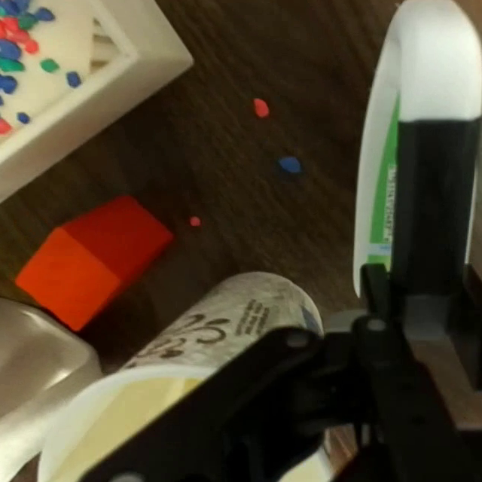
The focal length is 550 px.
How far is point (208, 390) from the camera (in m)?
0.104
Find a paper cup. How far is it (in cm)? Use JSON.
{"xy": [255, 303], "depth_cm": 21.0}
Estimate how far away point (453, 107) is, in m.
0.126
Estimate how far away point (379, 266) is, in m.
0.162
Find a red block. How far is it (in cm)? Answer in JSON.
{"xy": [98, 251], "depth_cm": 19.9}
